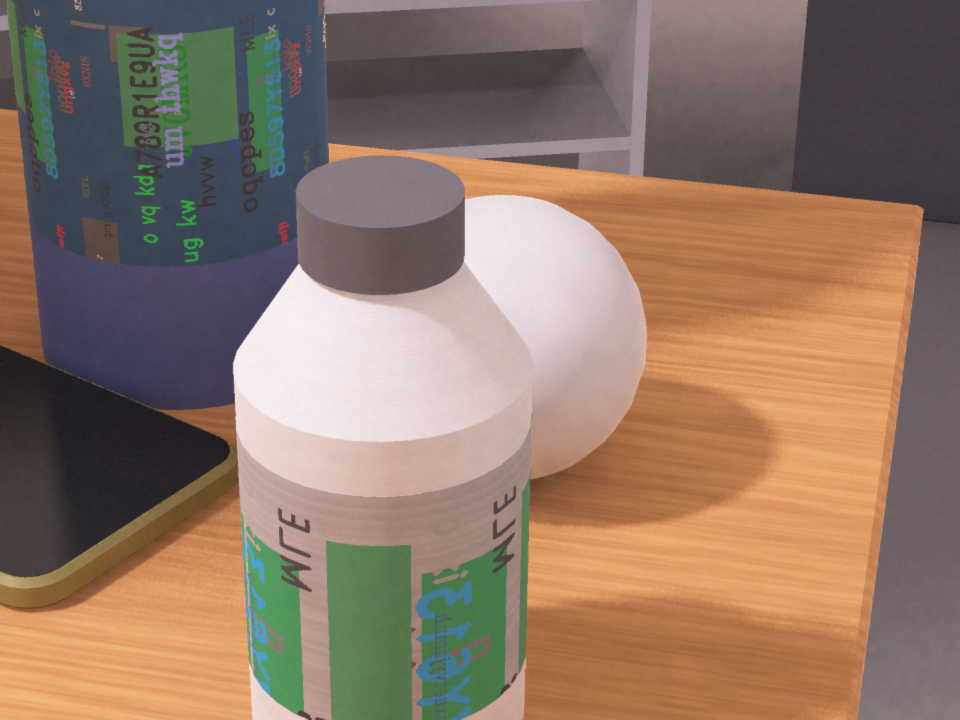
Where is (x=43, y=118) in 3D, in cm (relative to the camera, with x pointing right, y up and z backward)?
(-10.3, 5.7, -52.1)

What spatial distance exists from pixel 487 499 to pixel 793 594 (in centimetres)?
10.9

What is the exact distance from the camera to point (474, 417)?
390 millimetres

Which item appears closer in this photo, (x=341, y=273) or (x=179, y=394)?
(x=341, y=273)

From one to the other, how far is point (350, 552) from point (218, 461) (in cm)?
12.1

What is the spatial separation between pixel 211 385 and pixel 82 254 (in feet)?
0.149

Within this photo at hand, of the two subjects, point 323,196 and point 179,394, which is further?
point 179,394

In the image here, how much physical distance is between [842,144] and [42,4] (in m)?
1.614

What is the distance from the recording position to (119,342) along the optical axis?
0.540m

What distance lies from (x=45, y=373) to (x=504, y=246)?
13.1 cm

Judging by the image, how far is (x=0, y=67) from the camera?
2.381m

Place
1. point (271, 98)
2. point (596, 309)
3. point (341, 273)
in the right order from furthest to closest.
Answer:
point (271, 98) > point (596, 309) > point (341, 273)

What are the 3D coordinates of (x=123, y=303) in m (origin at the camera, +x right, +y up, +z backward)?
(-0.086, 0.014, -0.534)

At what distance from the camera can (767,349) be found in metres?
0.576

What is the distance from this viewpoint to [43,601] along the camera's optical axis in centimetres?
47.3

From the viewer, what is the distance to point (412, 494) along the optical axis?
0.391 metres

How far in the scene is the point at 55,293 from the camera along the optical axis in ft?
1.791

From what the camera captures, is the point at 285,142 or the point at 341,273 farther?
the point at 285,142

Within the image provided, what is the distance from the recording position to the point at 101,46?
501 millimetres

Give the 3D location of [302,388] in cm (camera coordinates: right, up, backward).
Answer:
(-3.1, -0.5, -38.8)

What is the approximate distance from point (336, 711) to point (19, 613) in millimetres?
93

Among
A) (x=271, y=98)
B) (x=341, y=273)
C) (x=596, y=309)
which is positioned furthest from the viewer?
(x=271, y=98)

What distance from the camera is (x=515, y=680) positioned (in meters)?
0.432
